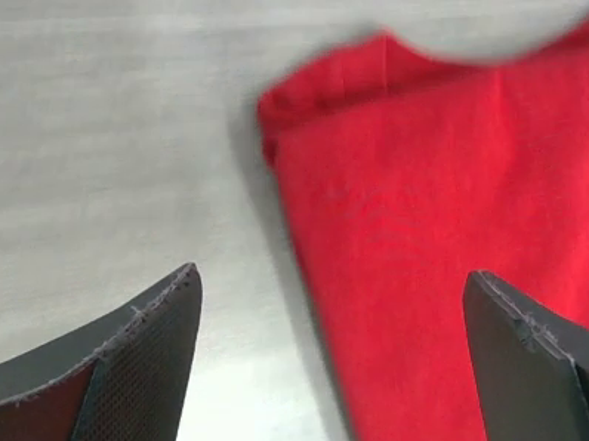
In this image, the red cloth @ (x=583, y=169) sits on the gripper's right.
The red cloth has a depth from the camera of twenty-eight centimetres.
